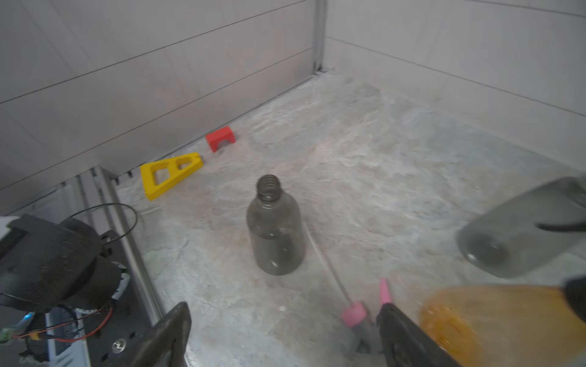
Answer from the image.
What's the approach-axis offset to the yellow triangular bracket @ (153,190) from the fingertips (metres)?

0.314 m

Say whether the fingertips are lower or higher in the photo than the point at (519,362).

higher

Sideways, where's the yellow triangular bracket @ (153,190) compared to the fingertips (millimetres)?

269 mm to the left

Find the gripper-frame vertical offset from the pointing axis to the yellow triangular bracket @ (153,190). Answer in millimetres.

91 mm down

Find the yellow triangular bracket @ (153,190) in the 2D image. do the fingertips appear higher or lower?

lower

